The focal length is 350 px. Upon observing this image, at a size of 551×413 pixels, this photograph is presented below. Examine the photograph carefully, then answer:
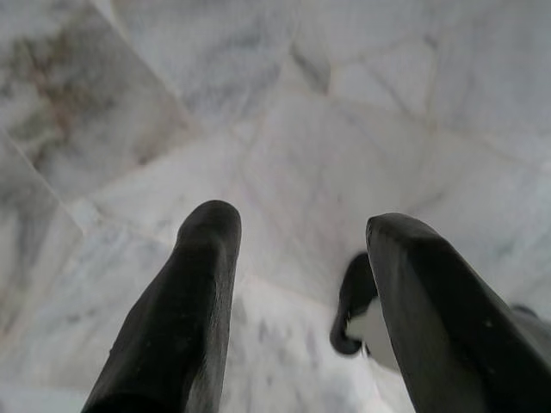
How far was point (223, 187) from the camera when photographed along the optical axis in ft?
2.268

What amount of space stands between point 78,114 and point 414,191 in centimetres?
69.3

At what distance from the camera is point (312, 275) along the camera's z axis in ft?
2.197

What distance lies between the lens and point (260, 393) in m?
0.666

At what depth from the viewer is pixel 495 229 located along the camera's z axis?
653 mm

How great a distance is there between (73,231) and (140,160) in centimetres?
19.8

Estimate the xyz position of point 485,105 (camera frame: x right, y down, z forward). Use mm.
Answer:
(398, -197, 669)

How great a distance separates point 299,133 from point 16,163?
0.585m

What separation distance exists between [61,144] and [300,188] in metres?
0.500

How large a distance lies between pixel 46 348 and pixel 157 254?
0.967 feet

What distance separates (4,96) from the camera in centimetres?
72.9

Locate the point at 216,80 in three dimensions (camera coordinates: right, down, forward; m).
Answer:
(-0.125, -0.257, 0.703)

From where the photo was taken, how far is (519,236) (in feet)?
2.132

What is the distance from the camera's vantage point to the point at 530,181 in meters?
0.655

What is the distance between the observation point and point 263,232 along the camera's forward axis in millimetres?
681

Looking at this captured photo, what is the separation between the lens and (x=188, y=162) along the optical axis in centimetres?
69.8

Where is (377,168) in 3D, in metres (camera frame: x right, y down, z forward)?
(0.191, -0.076, 0.673)

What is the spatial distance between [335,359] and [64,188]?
63.5cm
